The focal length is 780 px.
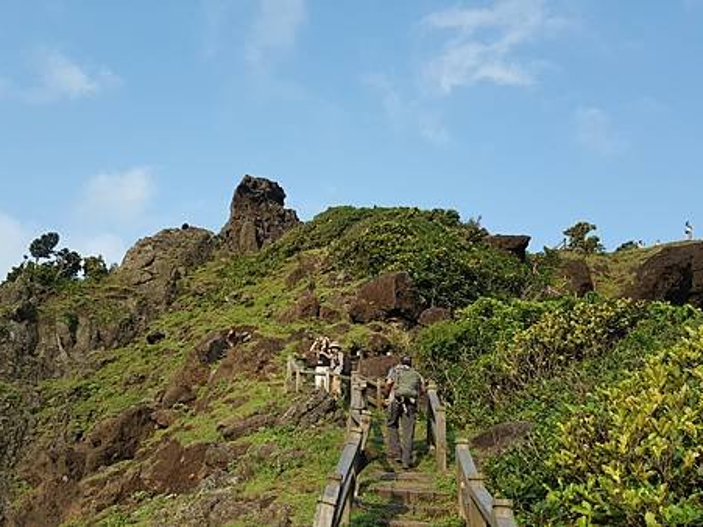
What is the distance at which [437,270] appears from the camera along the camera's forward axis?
29.7 m

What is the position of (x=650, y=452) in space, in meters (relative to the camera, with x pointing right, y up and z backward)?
(2.92, -1.85, -7.62)

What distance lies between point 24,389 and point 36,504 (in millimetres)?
8353

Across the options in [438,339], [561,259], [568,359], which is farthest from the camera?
[561,259]

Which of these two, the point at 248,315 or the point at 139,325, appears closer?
the point at 248,315

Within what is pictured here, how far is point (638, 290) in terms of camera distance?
97.2ft

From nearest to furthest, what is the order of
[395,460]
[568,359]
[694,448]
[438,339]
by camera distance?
[694,448], [395,460], [568,359], [438,339]

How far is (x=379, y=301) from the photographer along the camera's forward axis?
88.4 feet

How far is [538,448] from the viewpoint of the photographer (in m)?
10.0

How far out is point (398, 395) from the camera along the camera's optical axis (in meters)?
13.5

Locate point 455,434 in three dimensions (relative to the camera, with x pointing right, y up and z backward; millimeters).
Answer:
(2208, -3612, -16462)

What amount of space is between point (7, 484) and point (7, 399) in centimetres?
446

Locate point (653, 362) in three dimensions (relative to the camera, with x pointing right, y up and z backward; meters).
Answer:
(3.82, -1.25, -9.89)

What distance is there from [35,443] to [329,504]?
25576 millimetres

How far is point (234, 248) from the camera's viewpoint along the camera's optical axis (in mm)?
50128

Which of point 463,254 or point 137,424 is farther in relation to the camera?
point 463,254

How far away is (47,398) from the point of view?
32628 millimetres

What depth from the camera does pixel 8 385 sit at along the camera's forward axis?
32444 millimetres

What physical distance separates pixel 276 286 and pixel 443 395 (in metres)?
18.6

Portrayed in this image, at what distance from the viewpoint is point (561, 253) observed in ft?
139

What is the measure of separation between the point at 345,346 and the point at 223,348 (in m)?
5.67

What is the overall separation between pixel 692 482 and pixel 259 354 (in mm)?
18577
